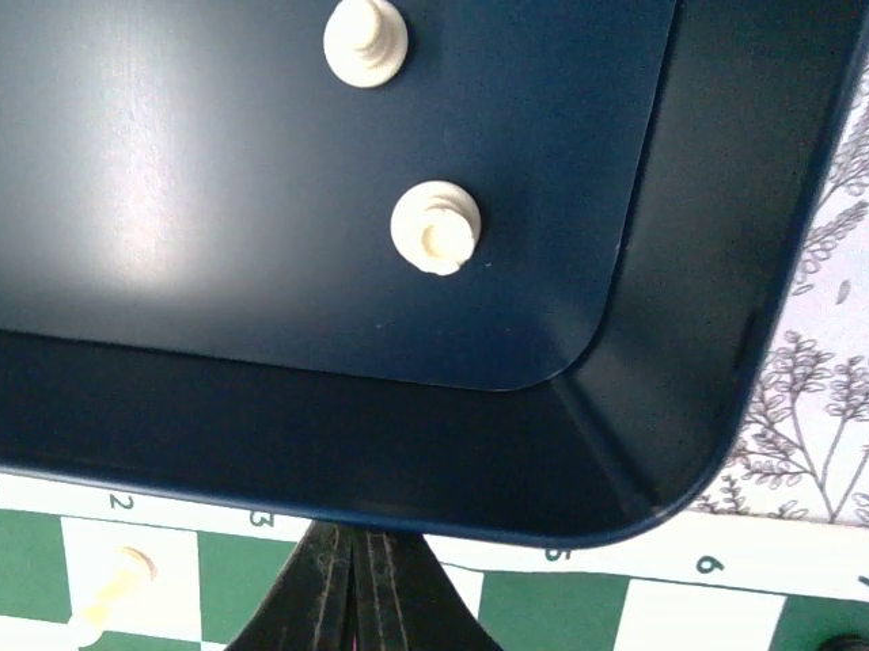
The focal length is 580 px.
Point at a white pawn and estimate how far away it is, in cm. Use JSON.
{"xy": [365, 33], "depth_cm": 10.7}
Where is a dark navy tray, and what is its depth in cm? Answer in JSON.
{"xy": [101, 297], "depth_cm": 13.5}
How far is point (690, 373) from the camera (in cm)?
9.1
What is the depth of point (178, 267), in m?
0.131
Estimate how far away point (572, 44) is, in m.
0.112
